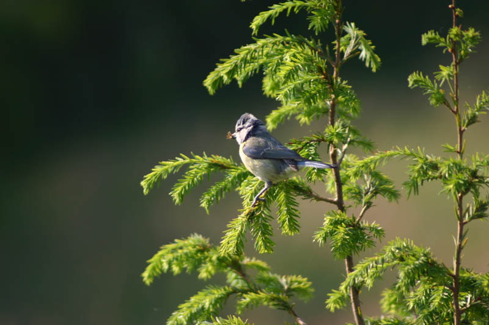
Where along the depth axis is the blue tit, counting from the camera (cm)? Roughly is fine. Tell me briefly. That's 68 cm.
